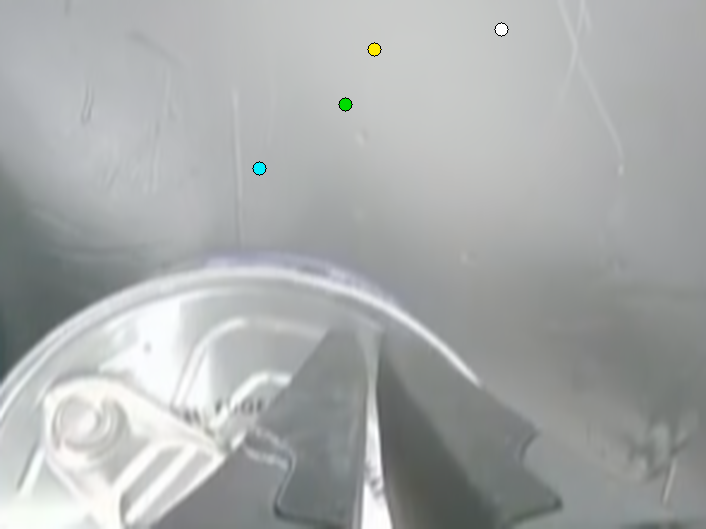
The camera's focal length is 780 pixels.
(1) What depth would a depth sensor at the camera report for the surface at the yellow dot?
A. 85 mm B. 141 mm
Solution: B.
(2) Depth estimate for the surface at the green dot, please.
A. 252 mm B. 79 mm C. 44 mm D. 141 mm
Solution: D.
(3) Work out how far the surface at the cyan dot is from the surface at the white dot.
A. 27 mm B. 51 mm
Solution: B.
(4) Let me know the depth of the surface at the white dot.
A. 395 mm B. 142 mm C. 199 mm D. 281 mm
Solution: B.
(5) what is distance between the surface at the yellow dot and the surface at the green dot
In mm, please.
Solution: 11 mm.
